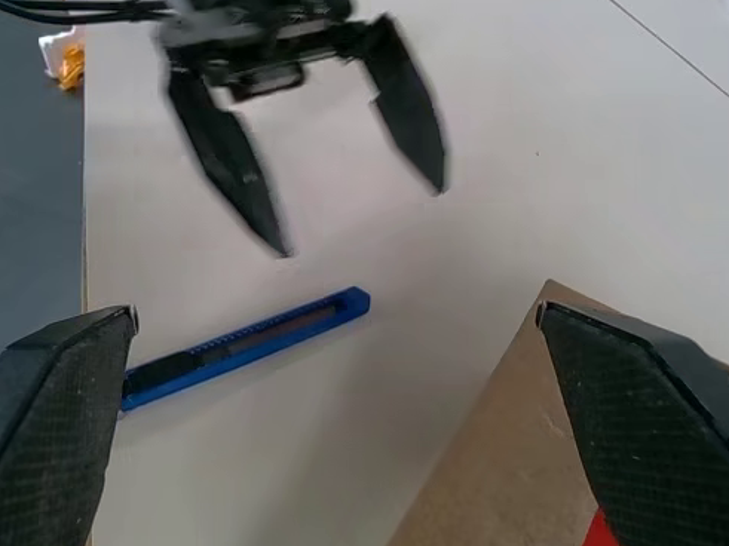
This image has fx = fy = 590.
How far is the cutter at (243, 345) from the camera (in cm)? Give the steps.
Real size ≈ 1.5 cm
Edges: (237, 330), (250, 363)
Size in pixels = √((250 − 237)² + (363 − 330)²) = 35 px
Distance = focal length × real size ÷ size in pixels = 590 × 1.5 ÷ 35 = 25.3 cm
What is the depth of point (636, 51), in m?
0.384
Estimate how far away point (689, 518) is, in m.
0.065
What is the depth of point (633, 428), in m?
0.075
